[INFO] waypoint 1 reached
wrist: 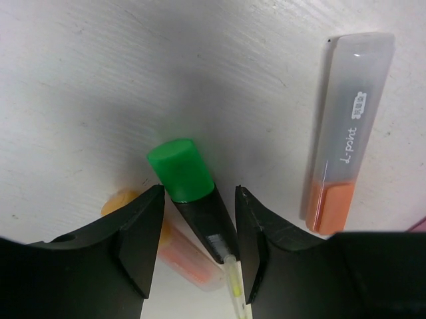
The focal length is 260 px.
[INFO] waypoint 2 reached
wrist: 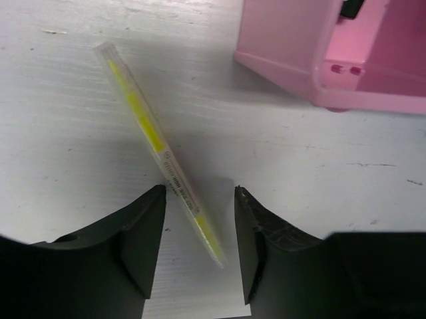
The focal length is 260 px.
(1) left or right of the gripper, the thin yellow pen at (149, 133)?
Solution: left
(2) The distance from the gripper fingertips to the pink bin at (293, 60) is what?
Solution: around 9.5 centimetres
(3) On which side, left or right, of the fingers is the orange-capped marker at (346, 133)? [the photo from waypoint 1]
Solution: right
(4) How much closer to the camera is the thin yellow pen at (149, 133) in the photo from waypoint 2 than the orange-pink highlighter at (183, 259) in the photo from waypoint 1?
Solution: 5.2 centimetres
